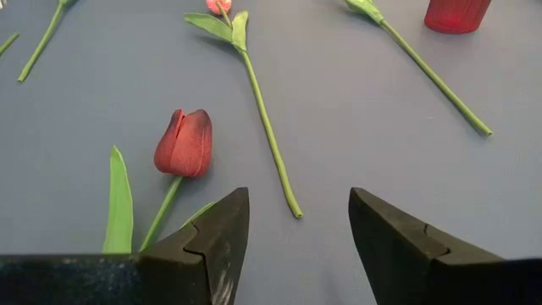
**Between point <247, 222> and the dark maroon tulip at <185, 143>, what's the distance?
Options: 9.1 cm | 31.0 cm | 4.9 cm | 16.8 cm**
9.1 cm

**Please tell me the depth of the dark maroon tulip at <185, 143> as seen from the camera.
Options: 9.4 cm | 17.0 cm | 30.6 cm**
17.0 cm

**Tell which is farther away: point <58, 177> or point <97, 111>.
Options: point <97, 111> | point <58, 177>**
point <97, 111>

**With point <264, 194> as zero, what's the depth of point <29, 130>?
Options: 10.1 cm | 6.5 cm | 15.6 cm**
6.5 cm

